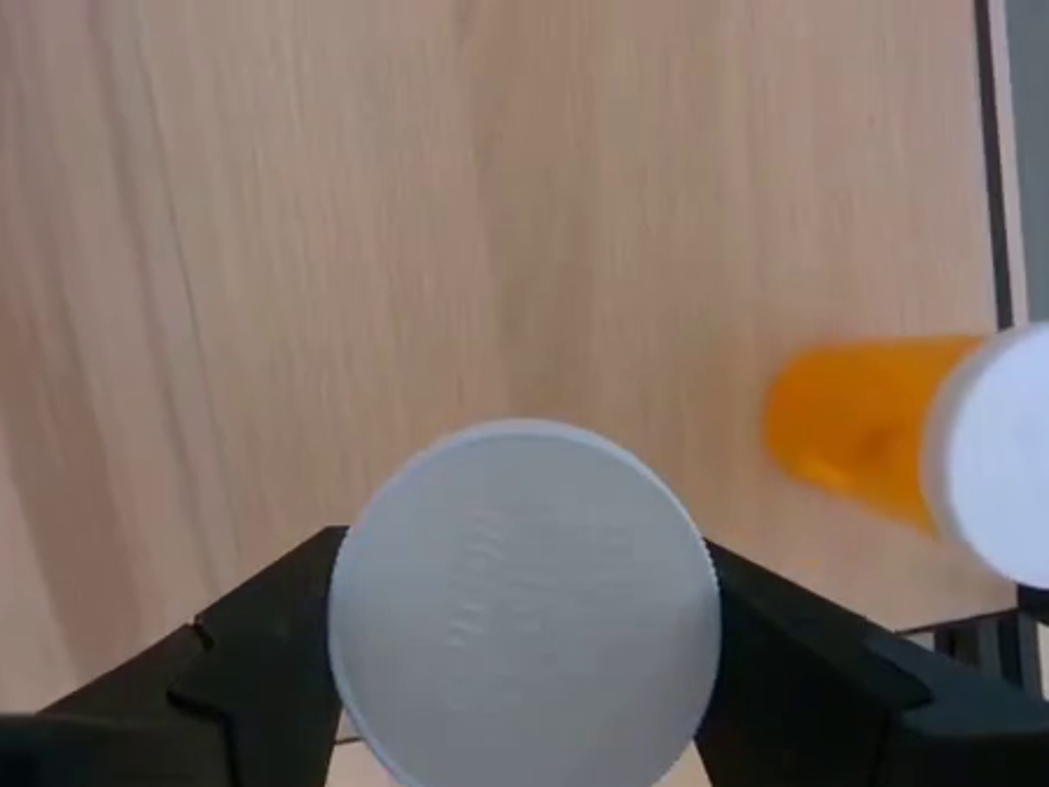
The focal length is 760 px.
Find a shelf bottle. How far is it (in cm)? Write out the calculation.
Location: (1008, 444)
Edge pixels: (977, 339), (977, 556)
Size in pixels = 556 − 339 = 217 px
Actual size ≈ 3.8 cm
Depth = focal length × actual size / size in pixels = 760 × 3.8 / 217 = 13.3 cm
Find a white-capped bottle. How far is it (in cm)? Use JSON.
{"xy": [524, 620], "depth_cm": 8.6}
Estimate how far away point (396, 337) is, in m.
0.183
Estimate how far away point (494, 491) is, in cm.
8.6
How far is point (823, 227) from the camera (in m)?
0.188
